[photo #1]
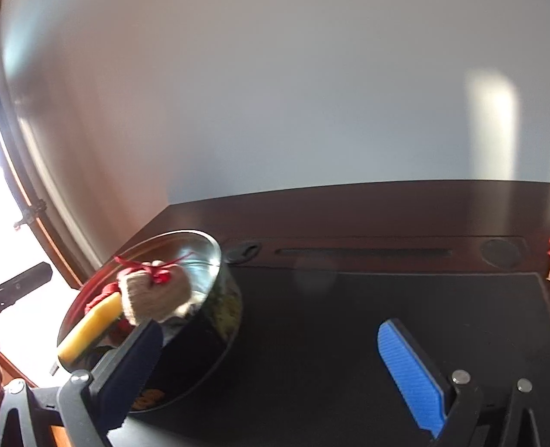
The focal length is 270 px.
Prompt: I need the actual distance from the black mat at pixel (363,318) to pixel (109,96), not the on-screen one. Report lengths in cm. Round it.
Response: 84 cm

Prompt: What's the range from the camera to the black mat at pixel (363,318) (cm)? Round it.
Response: 24 cm

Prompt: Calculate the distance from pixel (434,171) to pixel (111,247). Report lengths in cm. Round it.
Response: 134 cm

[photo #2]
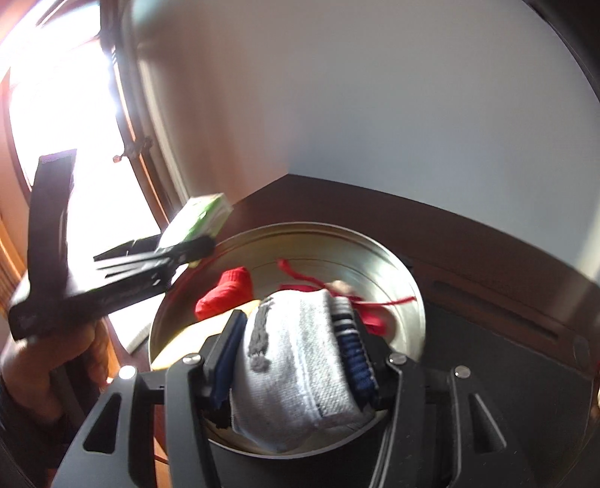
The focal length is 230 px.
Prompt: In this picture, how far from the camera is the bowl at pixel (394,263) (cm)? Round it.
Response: 22 cm

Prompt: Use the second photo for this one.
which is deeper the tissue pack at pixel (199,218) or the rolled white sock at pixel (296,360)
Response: The tissue pack

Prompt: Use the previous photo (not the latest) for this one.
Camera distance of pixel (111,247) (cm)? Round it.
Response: 114 cm

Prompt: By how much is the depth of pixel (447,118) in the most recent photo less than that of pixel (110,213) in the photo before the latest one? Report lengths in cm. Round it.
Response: 67 cm

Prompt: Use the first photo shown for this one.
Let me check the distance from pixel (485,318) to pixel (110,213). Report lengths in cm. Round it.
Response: 120 cm

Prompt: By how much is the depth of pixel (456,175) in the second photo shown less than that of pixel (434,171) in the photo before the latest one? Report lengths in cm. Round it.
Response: 9 cm

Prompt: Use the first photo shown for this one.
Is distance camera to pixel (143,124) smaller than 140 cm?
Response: Yep

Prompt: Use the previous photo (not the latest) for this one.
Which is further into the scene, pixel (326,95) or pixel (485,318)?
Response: Pixel (326,95)

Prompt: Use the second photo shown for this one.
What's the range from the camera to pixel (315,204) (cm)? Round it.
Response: 48 cm

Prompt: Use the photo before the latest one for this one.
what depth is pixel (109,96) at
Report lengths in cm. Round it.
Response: 61 cm

